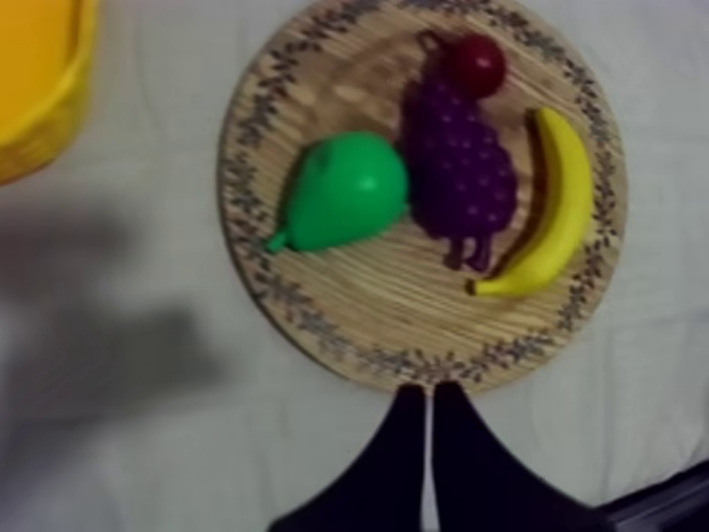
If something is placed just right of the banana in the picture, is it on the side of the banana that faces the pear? No.
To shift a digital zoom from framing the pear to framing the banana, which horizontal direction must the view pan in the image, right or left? Right.
